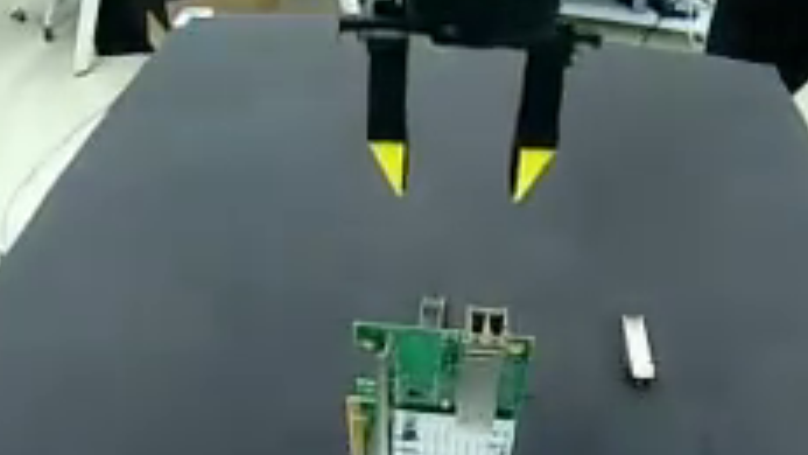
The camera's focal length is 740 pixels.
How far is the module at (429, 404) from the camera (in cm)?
28.6
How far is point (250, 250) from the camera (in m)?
0.500
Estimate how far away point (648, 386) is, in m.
0.434
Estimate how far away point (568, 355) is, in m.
0.449
